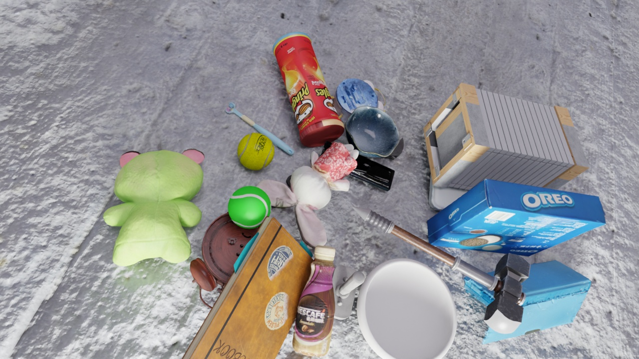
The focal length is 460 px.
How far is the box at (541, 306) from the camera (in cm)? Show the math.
Edge pixels: (483, 304), (590, 280)
Real size parallel to the image plane ≈ 20.9 cm
Apparent size = √((590 - 483)² + (304 - 280)²) = 110 px
Depth = focal length × real size / apparent size = 460 × 20.9 / 110 = 87.4 cm
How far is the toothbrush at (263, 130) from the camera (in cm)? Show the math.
Edge pixels: (227, 106), (294, 151)
Real size parallel to the image plane ≈ 15.3 cm
Apparent size = √((294 - 227)² + (151 - 106)²) = 81 px
Depth = focal length × real size / apparent size = 460 × 15.3 / 81 = 86.9 cm
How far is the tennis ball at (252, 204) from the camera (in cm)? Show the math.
Edge pixels: (227, 207), (271, 207)
Real size parallel to the image plane ≈ 6.6 cm
Apparent size = 271 - 227 = 44 px
Depth = focal length × real size / apparent size = 460 × 6.6 / 44 = 69.0 cm
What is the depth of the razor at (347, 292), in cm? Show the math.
Edge pixels: (351, 268), (337, 319)
Real size parallel to the image plane ≈ 8.6 cm
Apparent size = √((351 - 337)² + (319 - 268)²) = 53 px
Depth = focal length × real size / apparent size = 460 × 8.6 / 53 = 74.6 cm
